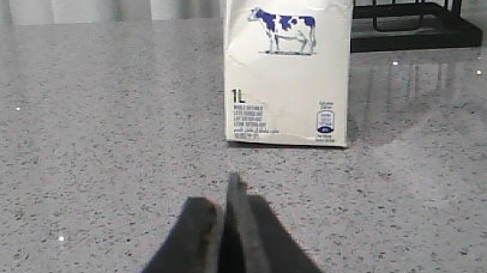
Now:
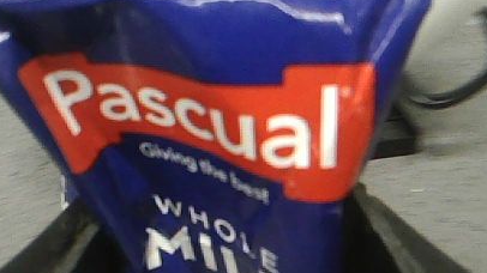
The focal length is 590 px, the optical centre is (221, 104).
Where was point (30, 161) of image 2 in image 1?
[200, 45]
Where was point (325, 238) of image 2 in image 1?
moved
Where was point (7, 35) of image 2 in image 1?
out of view
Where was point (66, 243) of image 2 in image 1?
on the gripper
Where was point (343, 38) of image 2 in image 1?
out of view
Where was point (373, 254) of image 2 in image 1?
on the gripper
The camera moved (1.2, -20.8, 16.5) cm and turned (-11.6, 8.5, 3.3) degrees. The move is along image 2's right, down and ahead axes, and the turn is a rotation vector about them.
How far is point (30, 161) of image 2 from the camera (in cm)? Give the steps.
Same point in image 1: (200, 45)
Lens distortion: small
Corrected for the turn = (200, 45) rotated by (11.6, -8.5, -3.3) degrees = (101, -78)
Shift in y = -78 - 161 = -239 px
Pixels from centre = -78 - 104 = -182 px
Depth = (focal length * move down - pixels from centre * move ahead) / shift = (590 * (-20.8) - (-182) * 16.5) / (-239) = (-12272 - (-3003)) / (-239) = -9269 / (-239) = 38.8 cm
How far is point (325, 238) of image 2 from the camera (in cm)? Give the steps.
Same point in image 1: it moved, so can't triangulate
Depth ~ 9.8 cm
